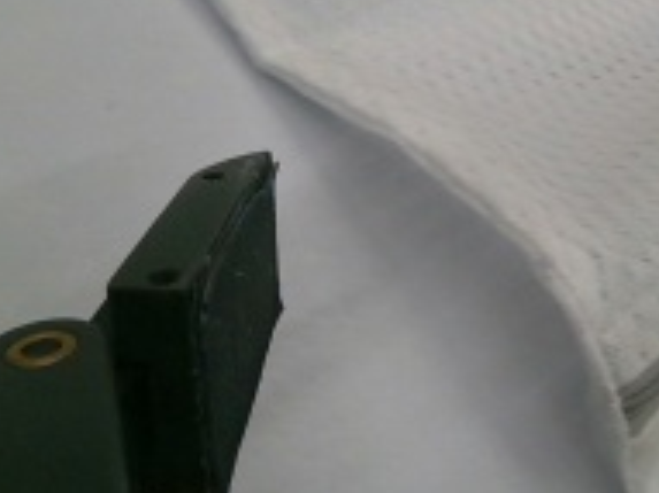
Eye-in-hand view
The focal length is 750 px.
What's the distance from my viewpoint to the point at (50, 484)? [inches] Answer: 2.3 in
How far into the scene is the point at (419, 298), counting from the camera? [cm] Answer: 15.9 cm
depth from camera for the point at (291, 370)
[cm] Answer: 14.8 cm
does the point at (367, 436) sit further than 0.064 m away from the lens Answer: yes
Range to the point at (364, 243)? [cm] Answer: 16.1 cm
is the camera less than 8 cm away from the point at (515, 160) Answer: no
